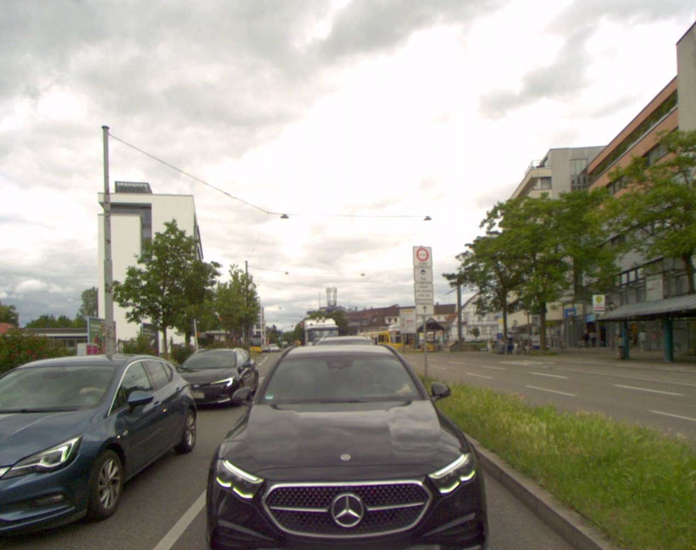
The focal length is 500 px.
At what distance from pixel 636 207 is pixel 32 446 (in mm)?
30803

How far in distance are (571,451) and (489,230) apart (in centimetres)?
3895

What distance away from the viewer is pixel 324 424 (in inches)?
160

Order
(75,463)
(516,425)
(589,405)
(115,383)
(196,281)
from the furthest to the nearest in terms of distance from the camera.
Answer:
(196,281), (589,405), (516,425), (115,383), (75,463)

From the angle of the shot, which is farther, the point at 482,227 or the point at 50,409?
the point at 482,227

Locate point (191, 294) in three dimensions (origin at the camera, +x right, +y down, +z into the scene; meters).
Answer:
(-9.46, 1.30, 29.93)

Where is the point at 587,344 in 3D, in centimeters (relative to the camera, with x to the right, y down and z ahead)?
(2287, 684, 4800)

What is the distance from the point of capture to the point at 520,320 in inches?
2853

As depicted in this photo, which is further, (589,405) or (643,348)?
(643,348)

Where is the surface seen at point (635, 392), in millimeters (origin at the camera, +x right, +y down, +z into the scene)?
(8940, 3703, 15441)

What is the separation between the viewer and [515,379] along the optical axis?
19.7 meters

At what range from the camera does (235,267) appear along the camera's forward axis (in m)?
56.9

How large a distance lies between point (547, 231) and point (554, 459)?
115ft

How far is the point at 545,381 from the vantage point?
1875 centimetres

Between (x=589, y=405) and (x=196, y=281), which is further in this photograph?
(x=196, y=281)

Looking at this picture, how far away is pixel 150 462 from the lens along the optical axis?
17.3 ft

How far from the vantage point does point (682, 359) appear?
94.3ft

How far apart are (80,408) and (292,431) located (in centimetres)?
260

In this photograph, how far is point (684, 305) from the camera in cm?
2452

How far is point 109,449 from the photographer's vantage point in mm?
4393

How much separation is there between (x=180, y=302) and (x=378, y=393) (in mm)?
23078

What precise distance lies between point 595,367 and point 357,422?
26.8 meters

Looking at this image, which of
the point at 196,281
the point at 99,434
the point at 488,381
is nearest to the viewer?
the point at 99,434
